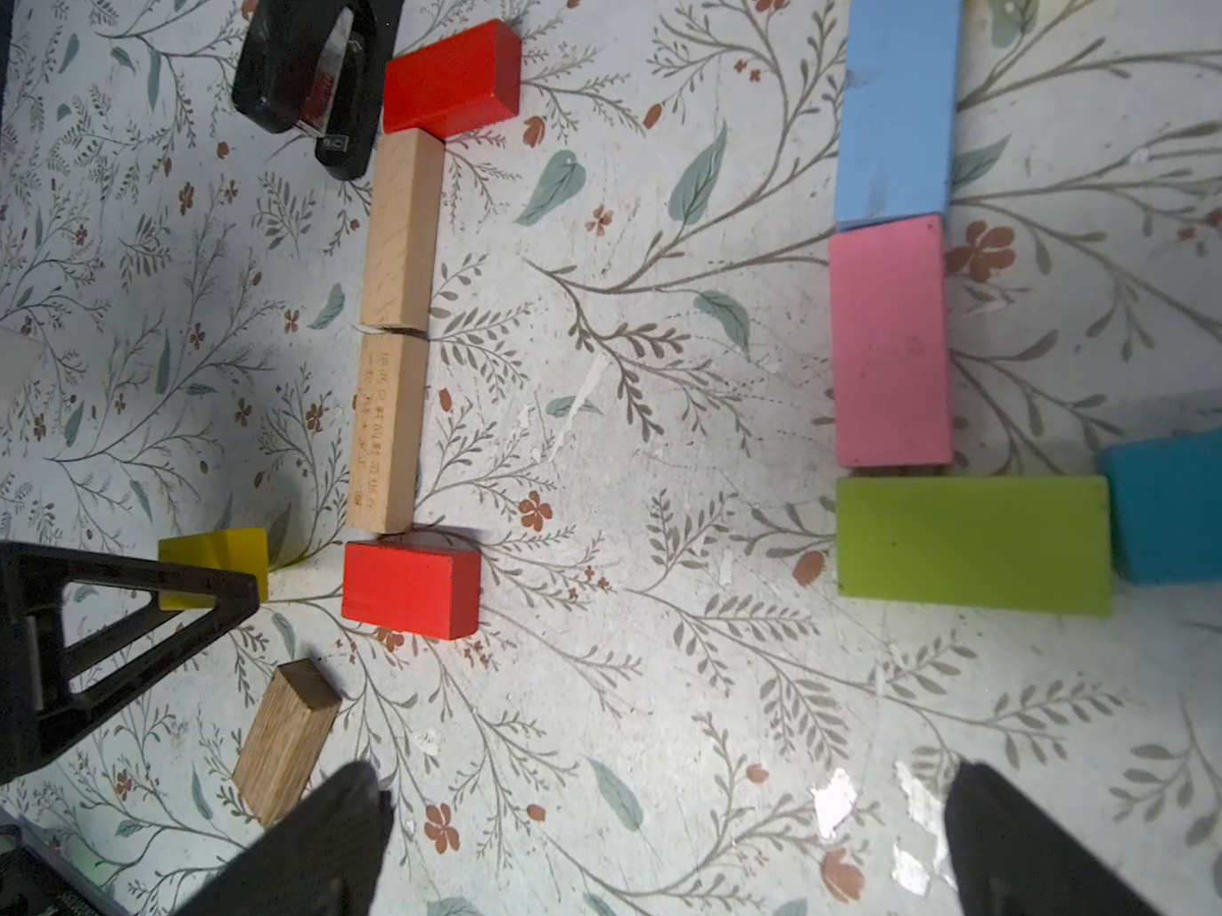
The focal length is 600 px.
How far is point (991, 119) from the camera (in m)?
0.164
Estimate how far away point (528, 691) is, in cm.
22.1
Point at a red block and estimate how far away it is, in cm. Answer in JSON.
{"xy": [451, 87], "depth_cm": 23.4}
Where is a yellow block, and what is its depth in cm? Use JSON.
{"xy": [237, 551], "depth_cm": 25.2}
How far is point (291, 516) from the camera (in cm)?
28.6
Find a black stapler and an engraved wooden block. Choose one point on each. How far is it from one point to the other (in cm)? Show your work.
Black stapler: at (320, 35), depth ≈ 24.7 cm
Engraved wooden block: at (302, 703), depth ≈ 25.2 cm
Difference in the image plane ≈ 25.9 cm
Depth difference = 25.2 - 24.7 = 0.5 cm
Distance = sqrt(difference in the image plane^2 + depth difference^2) = sqrt(25.9^2 + 0.5^2) = 25.9 cm
